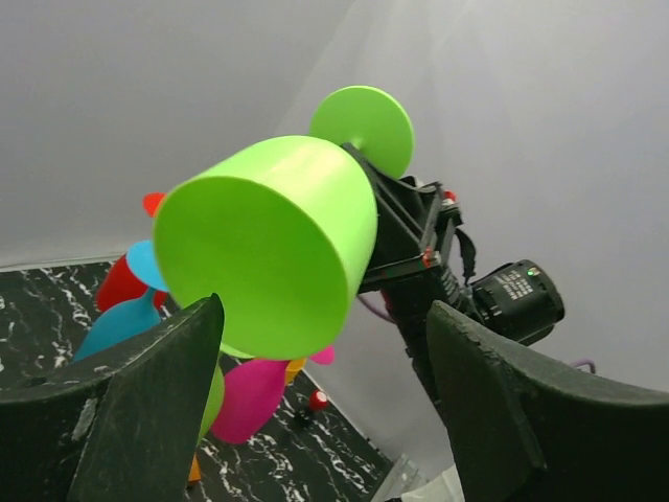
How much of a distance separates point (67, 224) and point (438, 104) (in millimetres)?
759

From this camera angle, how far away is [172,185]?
92.4cm

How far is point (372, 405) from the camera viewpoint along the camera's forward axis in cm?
93.2

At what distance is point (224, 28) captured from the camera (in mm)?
753

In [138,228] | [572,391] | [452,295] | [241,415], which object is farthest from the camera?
[138,228]

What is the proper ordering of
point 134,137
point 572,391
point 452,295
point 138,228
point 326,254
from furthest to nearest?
point 138,228 > point 134,137 > point 452,295 > point 326,254 > point 572,391

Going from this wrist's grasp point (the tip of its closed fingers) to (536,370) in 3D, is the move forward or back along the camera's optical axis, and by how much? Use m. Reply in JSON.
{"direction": "back", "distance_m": 0.068}

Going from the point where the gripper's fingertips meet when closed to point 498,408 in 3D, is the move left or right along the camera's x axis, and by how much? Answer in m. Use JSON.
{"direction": "right", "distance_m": 0.038}

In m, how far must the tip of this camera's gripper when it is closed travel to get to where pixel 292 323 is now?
0.014

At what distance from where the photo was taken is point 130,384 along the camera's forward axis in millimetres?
81

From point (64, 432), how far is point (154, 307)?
409 mm

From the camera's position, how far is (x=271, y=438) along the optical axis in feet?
2.477

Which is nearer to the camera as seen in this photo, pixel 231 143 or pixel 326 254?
pixel 326 254

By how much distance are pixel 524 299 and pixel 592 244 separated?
19.51 inches

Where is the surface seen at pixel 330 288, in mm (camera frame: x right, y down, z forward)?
(1, 11, 138)

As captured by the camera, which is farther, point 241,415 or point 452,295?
point 241,415

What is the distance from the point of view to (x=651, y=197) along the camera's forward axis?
2.117 ft

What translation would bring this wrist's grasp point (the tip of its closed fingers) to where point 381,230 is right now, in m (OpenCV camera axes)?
(0.035, -0.033, 0.105)

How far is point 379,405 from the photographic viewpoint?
36.36 inches

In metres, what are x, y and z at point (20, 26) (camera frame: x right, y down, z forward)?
(-0.407, -0.302, 0.538)

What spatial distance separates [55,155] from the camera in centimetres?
68.4

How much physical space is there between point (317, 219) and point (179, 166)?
85.5 cm

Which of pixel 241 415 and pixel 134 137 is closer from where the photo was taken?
pixel 241 415

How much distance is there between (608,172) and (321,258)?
72.4 centimetres

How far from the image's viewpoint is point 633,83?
64.0 cm

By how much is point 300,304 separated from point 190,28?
72.9 centimetres

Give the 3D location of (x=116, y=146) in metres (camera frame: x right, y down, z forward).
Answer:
(-0.391, -0.199, 0.755)
